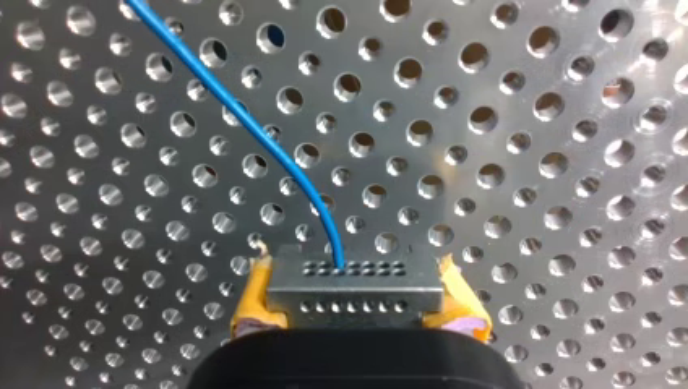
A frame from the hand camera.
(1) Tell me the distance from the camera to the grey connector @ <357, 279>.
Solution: 12.5 centimeters
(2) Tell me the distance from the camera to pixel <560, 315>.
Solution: 19.1 centimeters
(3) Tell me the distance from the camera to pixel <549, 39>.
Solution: 15.1 centimeters
